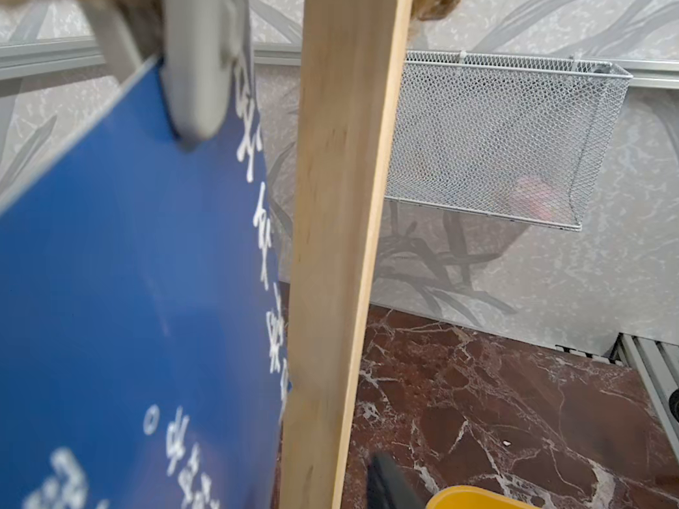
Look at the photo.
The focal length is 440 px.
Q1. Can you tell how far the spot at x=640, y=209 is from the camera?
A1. 0.679 metres

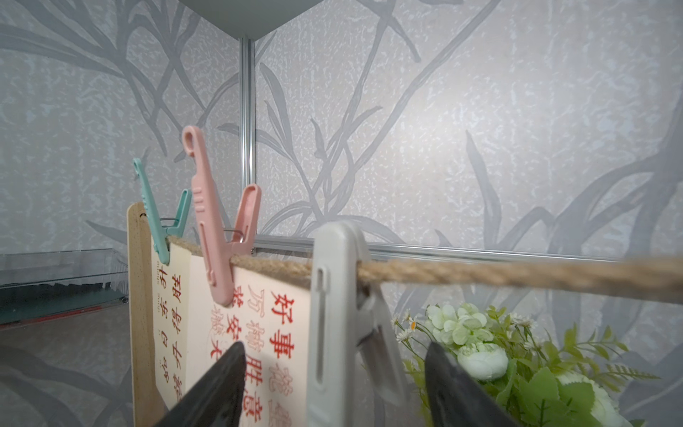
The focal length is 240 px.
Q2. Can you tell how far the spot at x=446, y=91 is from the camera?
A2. 0.440 metres

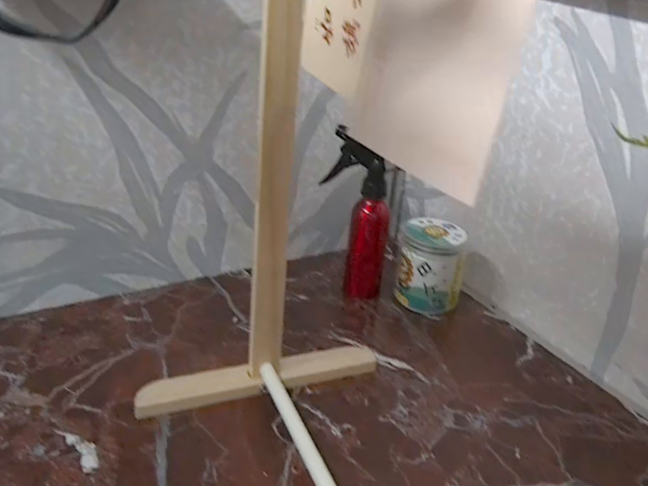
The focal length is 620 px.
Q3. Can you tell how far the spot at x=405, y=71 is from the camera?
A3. 0.288 metres

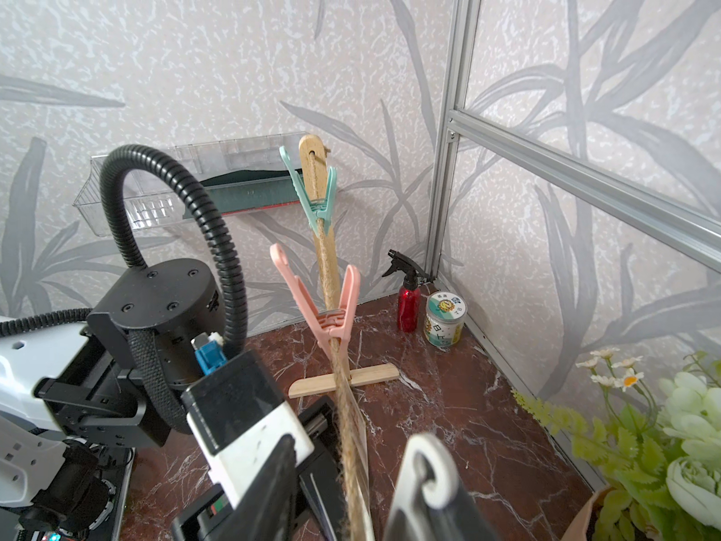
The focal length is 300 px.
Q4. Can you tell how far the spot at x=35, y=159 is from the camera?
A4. 0.456 metres

